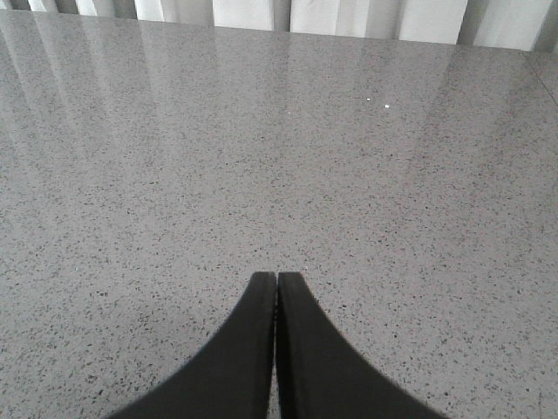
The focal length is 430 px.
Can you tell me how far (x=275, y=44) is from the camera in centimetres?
68.5

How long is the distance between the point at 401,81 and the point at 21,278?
0.521 meters

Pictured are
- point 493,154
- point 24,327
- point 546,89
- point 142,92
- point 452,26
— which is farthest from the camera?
point 452,26

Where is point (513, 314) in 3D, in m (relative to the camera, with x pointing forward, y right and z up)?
(0.346, 0.189, -0.092)

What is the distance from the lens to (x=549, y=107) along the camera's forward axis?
576mm

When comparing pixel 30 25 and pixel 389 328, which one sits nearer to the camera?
pixel 389 328

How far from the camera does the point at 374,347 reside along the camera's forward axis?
0.322 metres

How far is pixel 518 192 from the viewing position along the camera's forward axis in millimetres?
454

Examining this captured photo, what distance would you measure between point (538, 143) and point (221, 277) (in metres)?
0.413

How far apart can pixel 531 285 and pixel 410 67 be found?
15.21 inches

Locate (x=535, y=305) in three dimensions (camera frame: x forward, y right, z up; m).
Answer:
(0.353, 0.212, -0.086)

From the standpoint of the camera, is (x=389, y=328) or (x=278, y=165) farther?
(x=278, y=165)

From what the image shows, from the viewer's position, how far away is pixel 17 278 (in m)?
0.355

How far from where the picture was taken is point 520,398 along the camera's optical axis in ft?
0.976

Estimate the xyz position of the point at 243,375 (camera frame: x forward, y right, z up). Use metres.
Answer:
(0.067, -0.005, -0.027)

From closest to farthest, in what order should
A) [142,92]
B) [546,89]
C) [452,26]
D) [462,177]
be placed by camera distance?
[462,177]
[142,92]
[546,89]
[452,26]

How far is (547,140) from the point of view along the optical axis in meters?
0.523

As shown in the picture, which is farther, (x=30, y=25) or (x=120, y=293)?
(x=30, y=25)

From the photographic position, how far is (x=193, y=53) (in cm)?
65.5

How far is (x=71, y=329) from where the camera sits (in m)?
0.325

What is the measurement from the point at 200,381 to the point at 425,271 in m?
0.343

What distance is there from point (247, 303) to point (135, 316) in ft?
0.891

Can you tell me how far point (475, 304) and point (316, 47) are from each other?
473mm
